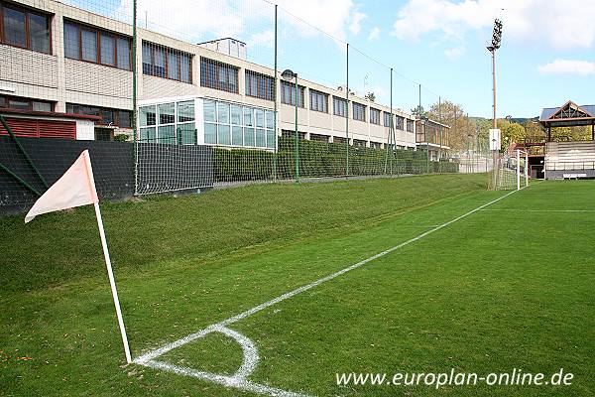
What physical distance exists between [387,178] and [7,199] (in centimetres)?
2357

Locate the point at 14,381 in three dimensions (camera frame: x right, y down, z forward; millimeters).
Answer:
(-2265, 1463, 3762)

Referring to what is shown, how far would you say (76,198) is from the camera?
4129 mm

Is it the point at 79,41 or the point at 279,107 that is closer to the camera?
the point at 79,41

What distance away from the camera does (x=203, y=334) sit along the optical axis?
4641 millimetres

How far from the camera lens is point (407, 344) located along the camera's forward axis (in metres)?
4.18

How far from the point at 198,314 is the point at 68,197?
2.00 metres

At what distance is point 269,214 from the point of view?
13.5m

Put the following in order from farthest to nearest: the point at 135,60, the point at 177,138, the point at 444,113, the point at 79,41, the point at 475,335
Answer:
1. the point at 444,113
2. the point at 79,41
3. the point at 177,138
4. the point at 135,60
5. the point at 475,335

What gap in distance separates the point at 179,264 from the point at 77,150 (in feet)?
16.0

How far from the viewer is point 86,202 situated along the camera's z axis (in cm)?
405

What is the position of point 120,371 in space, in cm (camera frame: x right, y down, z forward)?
(-146, 142, 387)

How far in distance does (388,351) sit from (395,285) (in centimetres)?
234

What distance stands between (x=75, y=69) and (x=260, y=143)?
1053 cm

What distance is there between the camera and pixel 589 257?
7688 mm

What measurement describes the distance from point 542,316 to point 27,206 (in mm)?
9993

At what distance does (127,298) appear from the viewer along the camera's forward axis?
20.2 feet

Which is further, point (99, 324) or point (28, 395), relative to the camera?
point (99, 324)

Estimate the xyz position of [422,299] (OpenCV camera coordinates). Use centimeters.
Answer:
(150, 120, 561)

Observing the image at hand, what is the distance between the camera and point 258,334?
4.58m

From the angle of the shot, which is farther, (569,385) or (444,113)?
(444,113)

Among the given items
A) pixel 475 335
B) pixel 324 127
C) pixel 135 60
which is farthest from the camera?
pixel 324 127

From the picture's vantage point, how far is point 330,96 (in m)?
51.4
